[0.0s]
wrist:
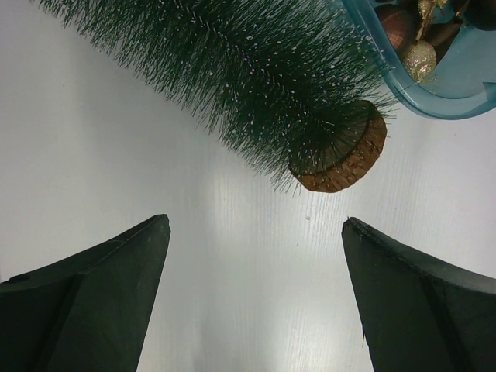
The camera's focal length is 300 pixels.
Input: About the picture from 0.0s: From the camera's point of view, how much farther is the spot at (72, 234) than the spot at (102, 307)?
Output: around 19.0 centimeters
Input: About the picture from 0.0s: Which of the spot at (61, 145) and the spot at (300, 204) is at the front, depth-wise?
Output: the spot at (61, 145)
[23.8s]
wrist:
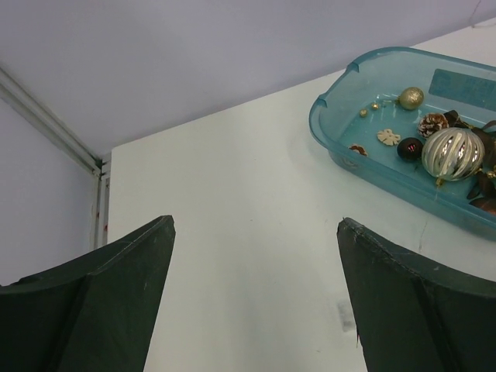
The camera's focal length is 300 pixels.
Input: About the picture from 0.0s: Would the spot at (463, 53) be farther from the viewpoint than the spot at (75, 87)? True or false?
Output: true
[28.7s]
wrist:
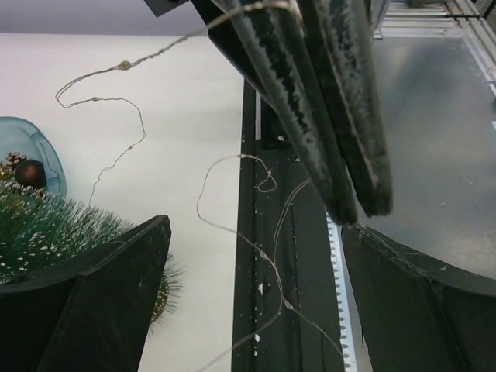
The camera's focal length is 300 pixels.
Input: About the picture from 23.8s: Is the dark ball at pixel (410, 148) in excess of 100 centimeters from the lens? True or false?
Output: false
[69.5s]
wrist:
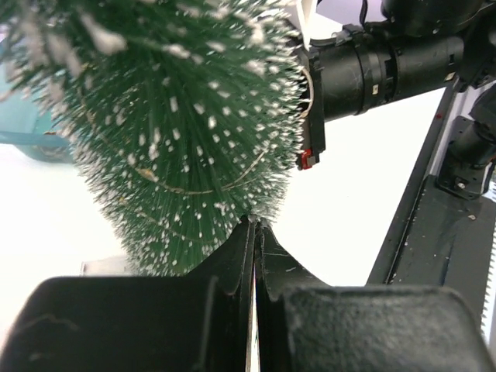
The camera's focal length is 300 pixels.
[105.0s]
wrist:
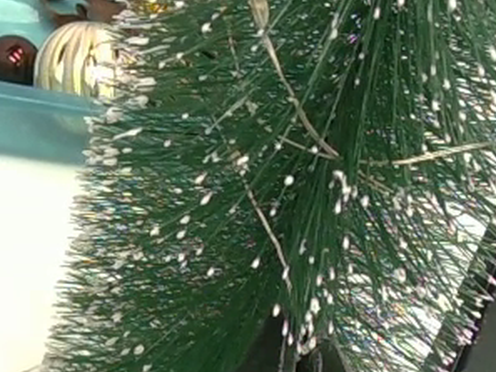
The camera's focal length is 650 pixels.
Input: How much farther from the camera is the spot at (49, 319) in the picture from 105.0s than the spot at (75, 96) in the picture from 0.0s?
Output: 13.4 centimeters
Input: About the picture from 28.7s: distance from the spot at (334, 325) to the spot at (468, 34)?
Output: around 80.0 centimeters
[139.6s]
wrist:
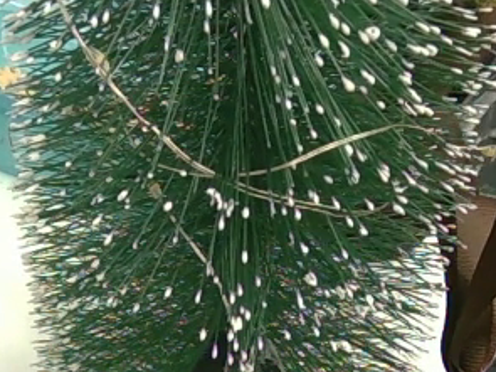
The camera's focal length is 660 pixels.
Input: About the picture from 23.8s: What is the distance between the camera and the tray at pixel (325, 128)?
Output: around 49.4 centimeters
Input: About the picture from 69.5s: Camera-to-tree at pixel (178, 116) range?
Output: around 11.3 centimeters
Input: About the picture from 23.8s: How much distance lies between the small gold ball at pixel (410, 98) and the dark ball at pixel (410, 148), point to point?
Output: around 11.5 centimeters
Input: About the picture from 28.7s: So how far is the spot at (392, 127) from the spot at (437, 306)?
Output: around 59.1 centimeters
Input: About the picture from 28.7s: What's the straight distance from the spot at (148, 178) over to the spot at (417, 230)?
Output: around 45.3 centimeters
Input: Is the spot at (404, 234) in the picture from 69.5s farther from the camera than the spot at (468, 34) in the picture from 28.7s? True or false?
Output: false
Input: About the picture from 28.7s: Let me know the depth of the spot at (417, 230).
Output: around 47.8 centimeters
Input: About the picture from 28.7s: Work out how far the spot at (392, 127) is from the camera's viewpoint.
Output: around 59.2 centimeters
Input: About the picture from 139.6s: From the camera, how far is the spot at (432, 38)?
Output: around 12.3 centimeters
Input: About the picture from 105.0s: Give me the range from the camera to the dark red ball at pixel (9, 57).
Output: around 46.0 centimeters
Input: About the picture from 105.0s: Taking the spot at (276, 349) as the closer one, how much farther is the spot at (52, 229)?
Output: around 30.6 centimeters
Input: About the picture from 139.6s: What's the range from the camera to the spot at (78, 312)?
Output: around 14.3 centimeters
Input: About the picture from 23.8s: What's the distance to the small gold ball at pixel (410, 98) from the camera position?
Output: around 52.0 centimeters
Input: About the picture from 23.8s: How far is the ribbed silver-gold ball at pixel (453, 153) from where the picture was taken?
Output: around 40.3 centimeters
